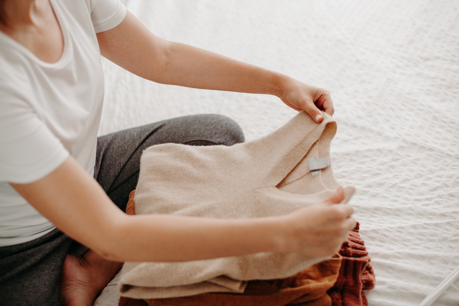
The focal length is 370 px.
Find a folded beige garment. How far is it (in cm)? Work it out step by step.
Position in the image: (231, 197)
Edges: (117, 287), (336, 128)
Span in the image = √((336 - 117)² + (287 - 128)²) = 271 px
True span ≈ 43.0 cm
Depth = focal length × true span / span in the image = 370 × 43.0 / 271 = 58.7 cm
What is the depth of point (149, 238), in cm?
44.0
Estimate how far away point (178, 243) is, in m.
0.437
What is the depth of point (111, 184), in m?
0.726
